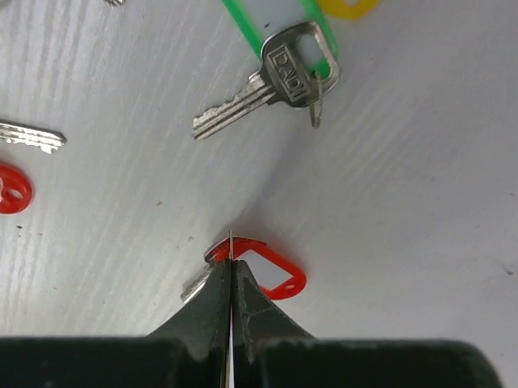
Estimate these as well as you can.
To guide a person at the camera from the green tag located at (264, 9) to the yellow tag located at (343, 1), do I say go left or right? right
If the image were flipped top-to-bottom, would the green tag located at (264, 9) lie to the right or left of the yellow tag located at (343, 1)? left
